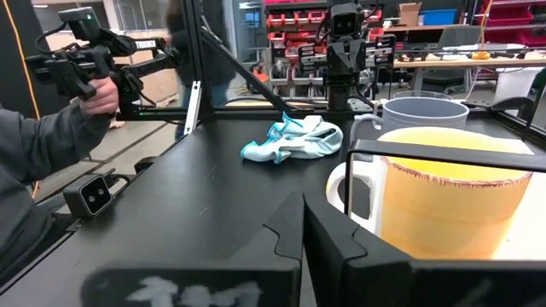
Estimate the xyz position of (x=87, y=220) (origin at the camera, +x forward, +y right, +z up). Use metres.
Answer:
(0.361, -0.246, -0.086)

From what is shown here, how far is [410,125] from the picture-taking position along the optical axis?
0.29m

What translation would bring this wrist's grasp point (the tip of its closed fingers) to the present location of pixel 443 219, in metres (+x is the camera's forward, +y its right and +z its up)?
(0.042, 0.083, -0.017)

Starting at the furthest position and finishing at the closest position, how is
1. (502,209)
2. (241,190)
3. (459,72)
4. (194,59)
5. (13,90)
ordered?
(459,72)
(13,90)
(194,59)
(241,190)
(502,209)

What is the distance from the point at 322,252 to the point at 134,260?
0.957 feet

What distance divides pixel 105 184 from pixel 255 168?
0.22 m

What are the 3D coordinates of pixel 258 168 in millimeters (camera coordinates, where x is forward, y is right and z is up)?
(473, -27, -23)

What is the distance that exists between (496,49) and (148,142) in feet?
10.01

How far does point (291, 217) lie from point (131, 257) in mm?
290

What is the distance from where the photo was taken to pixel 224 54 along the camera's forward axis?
67.1 centimetres

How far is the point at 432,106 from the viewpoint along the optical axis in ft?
1.07

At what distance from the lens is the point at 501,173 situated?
141 millimetres

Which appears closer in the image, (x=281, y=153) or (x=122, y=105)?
(x=281, y=153)

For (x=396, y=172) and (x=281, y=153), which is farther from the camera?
(x=281, y=153)

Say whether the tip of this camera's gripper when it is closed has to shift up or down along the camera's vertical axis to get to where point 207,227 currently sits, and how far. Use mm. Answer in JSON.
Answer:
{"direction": "down", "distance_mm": 71}

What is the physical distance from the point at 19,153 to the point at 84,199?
1.098ft

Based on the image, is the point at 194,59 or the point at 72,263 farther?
the point at 194,59

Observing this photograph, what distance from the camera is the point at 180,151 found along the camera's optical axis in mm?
551

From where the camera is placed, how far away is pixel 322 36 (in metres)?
0.58

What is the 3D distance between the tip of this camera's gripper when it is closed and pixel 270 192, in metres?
0.30

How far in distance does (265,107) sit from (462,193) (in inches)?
25.09

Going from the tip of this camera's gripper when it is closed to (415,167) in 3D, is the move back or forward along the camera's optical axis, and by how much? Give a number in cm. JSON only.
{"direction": "forward", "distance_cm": 4.3}

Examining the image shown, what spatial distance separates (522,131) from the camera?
0.56m

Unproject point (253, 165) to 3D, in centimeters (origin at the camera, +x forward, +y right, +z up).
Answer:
(48.3, -3.5, -1.7)

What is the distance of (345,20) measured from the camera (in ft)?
1.69

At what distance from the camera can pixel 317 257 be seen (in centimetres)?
8.0

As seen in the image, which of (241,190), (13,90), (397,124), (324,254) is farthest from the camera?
(13,90)
